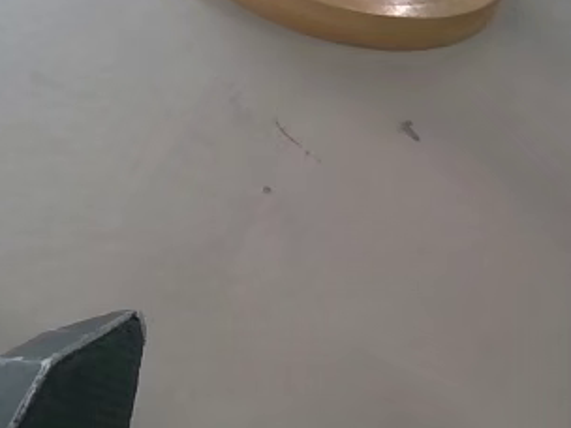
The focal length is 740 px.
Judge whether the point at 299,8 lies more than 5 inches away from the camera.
Yes
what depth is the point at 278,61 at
8.9 inches from the camera.
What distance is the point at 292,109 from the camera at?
Roughly 8.3 inches from the viewpoint.
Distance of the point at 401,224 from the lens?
7.4 inches.
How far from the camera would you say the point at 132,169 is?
Somewhere near 7.1 inches.
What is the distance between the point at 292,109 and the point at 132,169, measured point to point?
Best guess: 2.0 inches.
